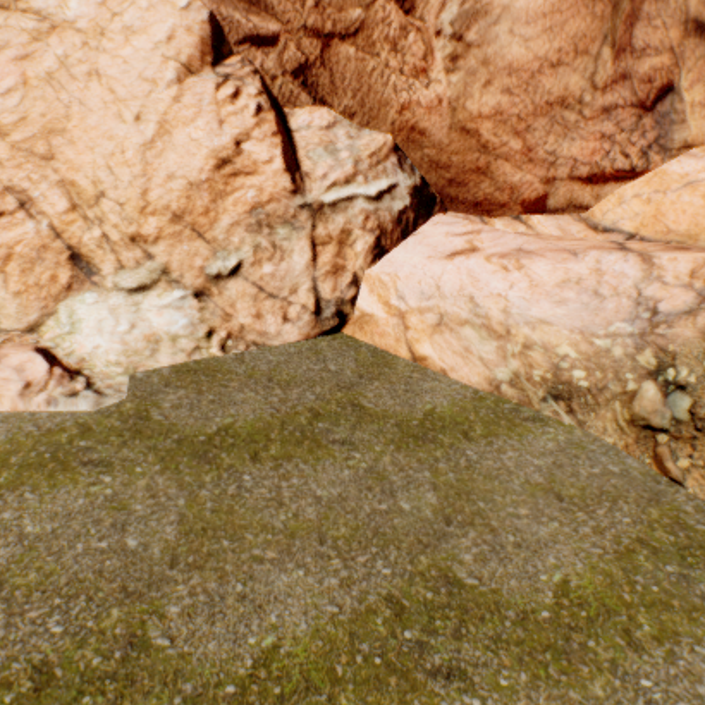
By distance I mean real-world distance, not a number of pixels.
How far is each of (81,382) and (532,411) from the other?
259 inches

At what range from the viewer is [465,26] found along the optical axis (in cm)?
958

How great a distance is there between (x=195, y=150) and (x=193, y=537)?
21.1 ft

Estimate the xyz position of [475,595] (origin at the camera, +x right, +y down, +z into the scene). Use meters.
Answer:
(1.21, 2.37, 5.79)

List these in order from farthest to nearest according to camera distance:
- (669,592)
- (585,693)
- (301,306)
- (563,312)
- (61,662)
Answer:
(301,306) > (563,312) > (669,592) > (585,693) > (61,662)

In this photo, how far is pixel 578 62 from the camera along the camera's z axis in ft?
32.4

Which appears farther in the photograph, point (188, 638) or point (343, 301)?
point (343, 301)

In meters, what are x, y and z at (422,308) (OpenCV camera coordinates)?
(1.19, -0.80, 9.52)

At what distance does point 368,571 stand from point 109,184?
7281 millimetres

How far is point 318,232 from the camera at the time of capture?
32.1ft

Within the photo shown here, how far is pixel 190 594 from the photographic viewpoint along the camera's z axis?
5307mm

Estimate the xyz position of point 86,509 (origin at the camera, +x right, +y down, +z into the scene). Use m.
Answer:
(-2.80, 1.62, 5.92)

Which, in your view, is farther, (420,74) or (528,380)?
(420,74)

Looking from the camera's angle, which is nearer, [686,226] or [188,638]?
[188,638]

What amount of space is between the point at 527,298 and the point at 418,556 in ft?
15.4

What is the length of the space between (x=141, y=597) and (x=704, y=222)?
420 inches

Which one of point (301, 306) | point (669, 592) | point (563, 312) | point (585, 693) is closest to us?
point (585, 693)

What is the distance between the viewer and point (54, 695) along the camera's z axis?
14.5 ft

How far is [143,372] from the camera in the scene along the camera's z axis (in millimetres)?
8188

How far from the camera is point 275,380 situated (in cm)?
854

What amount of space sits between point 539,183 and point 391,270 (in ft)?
13.3

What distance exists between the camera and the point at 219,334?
9034mm

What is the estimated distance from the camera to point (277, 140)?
9816 mm
